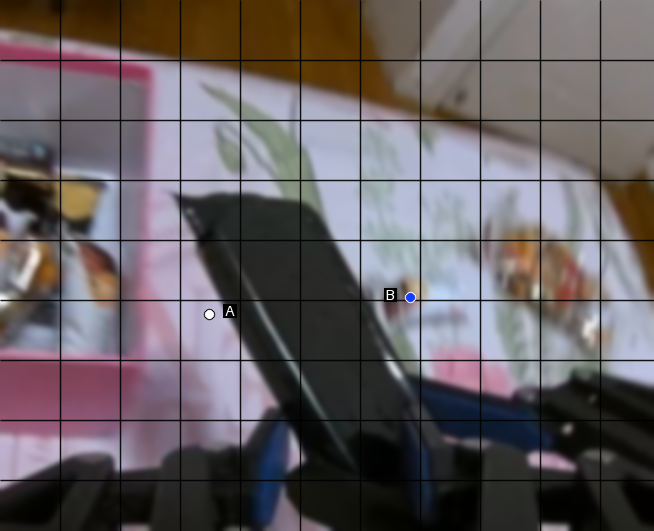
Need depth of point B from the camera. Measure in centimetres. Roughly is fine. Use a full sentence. In camera coordinates, point B has a depth of 42 cm.
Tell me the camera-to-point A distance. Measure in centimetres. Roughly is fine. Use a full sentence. Point A sits 37 cm from the camera.
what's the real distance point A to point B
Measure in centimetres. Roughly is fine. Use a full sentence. Measured point to point, point A and point B are 15 cm apart.
